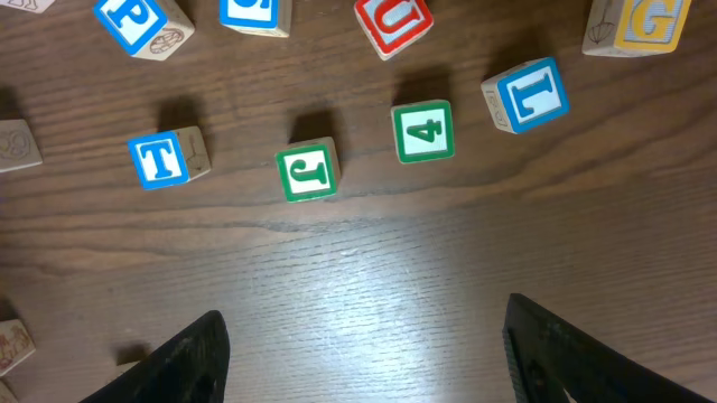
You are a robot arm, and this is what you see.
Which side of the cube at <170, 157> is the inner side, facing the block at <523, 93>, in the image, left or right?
Right
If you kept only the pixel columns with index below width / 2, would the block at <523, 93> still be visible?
No
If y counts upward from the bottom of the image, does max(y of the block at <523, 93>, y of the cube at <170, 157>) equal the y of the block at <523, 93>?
Yes
